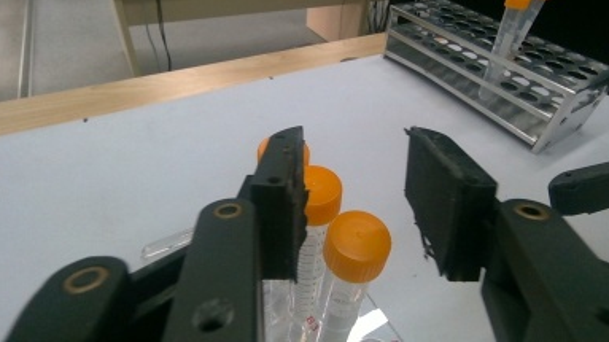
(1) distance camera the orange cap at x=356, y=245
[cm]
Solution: 10.7
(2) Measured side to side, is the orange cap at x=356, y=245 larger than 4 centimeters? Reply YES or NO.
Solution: NO.
